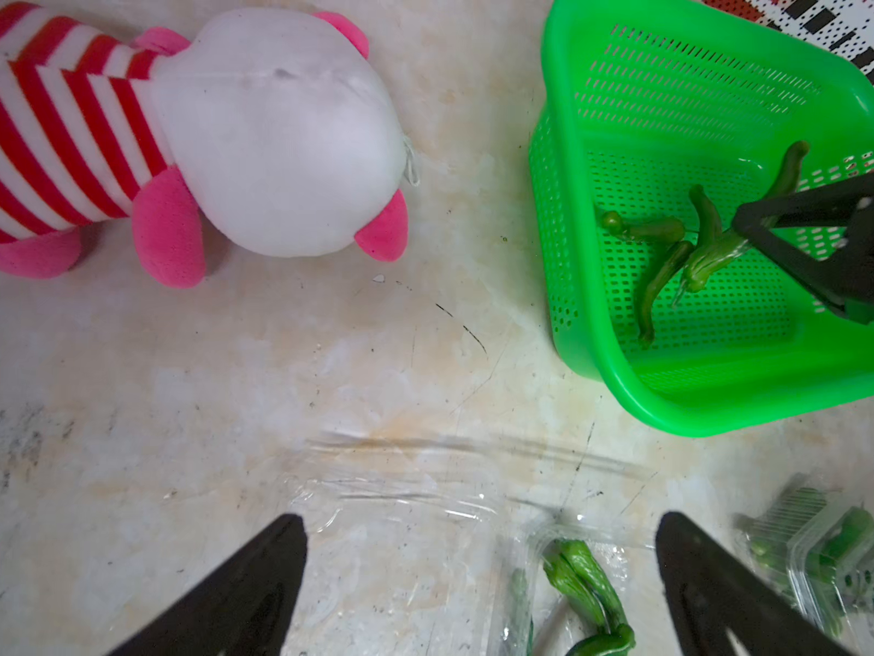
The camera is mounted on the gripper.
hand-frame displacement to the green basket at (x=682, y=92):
0.172 m to the right, then 0.112 m up, then 0.297 m forward
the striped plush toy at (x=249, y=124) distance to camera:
0.159 m
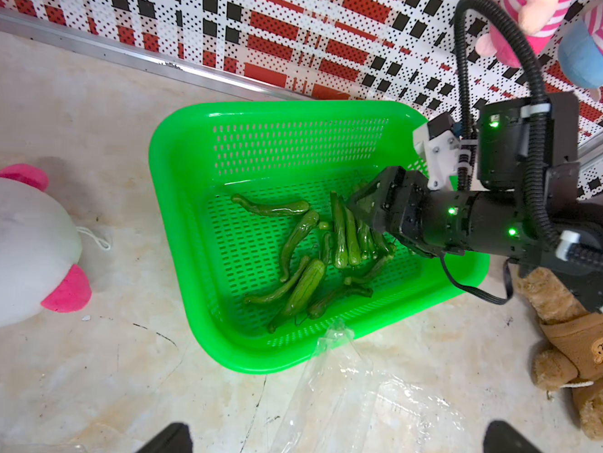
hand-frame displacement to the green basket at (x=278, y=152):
0.076 m to the left, then 0.029 m up, then 0.361 m forward
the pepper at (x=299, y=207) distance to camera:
0.416 m
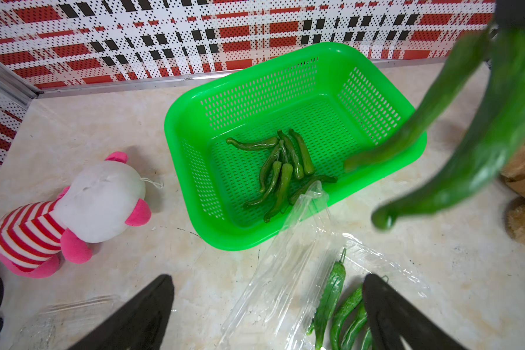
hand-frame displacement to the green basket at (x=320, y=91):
0.125 m to the right, then 0.040 m up, then 0.420 m forward
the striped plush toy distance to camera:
0.285 m
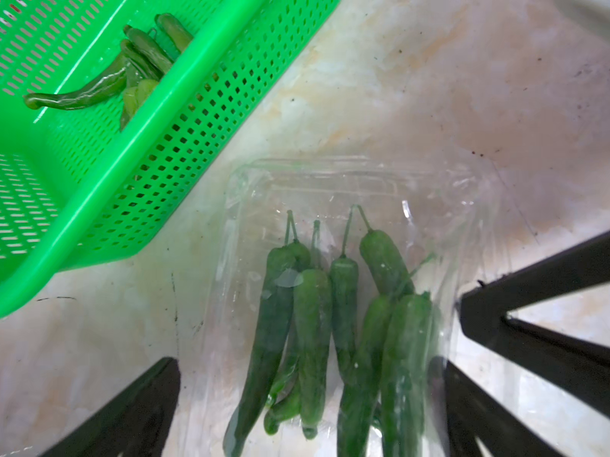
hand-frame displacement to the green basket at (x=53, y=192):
0.233 m to the left, then 0.005 m up, then 0.168 m forward
